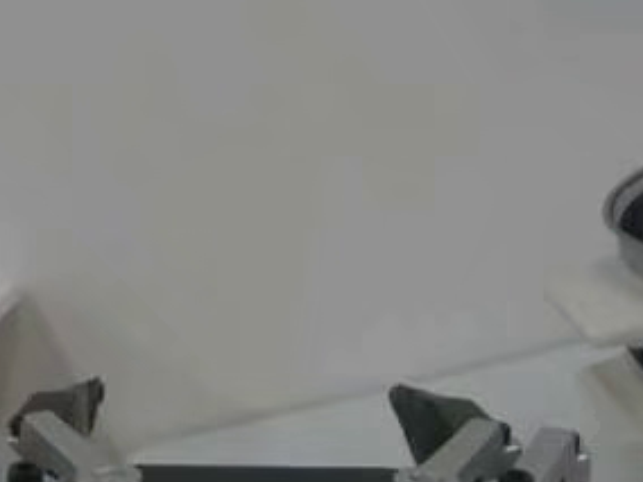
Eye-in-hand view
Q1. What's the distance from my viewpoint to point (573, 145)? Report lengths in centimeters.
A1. Its depth is about 72.0 cm.

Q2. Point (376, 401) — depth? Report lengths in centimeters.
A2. It's about 74.2 cm away.

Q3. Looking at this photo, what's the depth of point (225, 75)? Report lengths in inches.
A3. 27.4 in.

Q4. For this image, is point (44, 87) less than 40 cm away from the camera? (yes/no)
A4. no

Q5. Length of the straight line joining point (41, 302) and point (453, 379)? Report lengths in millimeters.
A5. approx 418 mm

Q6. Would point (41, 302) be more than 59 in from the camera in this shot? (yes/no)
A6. no

